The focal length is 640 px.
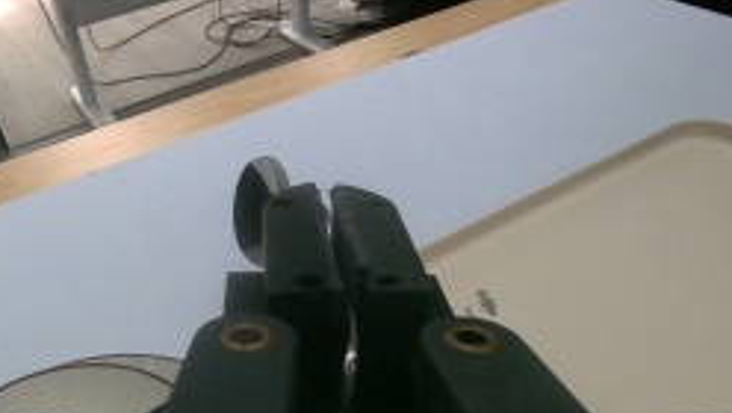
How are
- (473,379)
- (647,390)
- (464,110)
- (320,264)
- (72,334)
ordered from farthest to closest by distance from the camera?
(464,110) > (72,334) > (647,390) > (320,264) > (473,379)

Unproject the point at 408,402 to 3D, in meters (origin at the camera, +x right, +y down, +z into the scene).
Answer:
(0.006, 0.027, 0.087)

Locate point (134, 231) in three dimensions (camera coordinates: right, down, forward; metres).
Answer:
(-0.158, 0.017, 0.421)

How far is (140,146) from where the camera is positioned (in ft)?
1.787

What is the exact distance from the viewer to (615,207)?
43.6cm

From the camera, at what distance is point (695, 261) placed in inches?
15.71

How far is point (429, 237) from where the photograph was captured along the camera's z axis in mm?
418

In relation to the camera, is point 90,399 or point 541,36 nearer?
point 90,399

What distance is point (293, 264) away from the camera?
9.2 cm

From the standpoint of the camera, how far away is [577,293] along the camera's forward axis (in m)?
0.376

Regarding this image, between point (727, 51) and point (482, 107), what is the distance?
241mm

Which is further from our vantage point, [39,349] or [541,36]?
[541,36]

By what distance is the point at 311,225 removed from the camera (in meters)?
0.106

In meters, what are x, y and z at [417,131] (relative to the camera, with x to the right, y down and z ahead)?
(0.038, -0.058, 0.522)

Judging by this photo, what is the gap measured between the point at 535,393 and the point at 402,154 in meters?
0.429

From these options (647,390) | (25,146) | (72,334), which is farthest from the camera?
(25,146)

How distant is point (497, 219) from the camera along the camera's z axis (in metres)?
0.419

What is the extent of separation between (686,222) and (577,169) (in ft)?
0.266

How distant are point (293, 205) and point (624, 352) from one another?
278 mm

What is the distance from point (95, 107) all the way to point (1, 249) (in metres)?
1.662

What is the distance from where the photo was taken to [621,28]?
2.183 feet

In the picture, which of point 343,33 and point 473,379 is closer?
point 473,379
